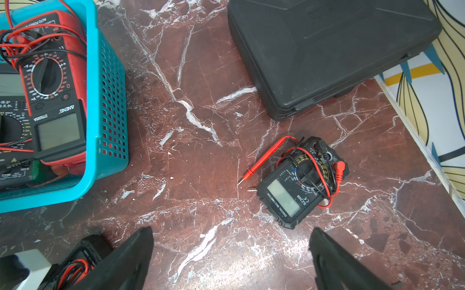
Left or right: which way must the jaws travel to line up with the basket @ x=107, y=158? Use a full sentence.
The basket @ x=107, y=158 is positioned to the gripper's left.
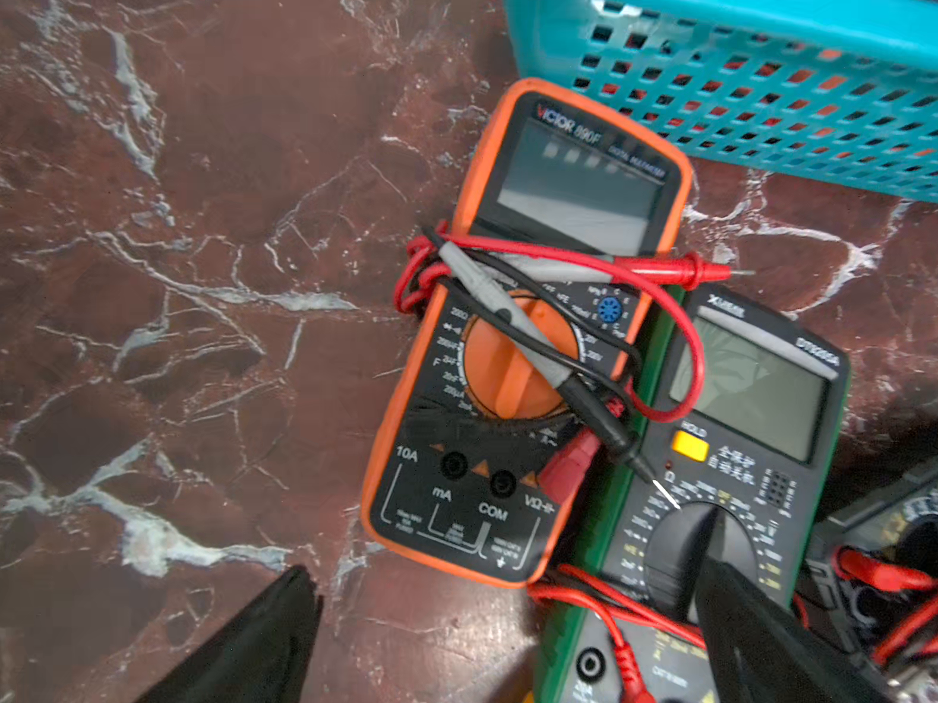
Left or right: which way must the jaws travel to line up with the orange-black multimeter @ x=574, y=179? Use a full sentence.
The orange-black multimeter @ x=574, y=179 is positioned to the gripper's right.
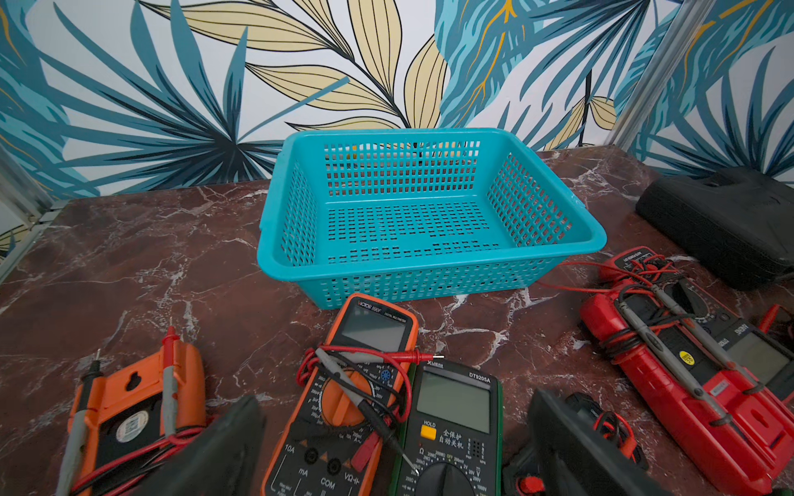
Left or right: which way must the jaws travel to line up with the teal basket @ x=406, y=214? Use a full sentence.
The teal basket @ x=406, y=214 is positioned to the gripper's right.
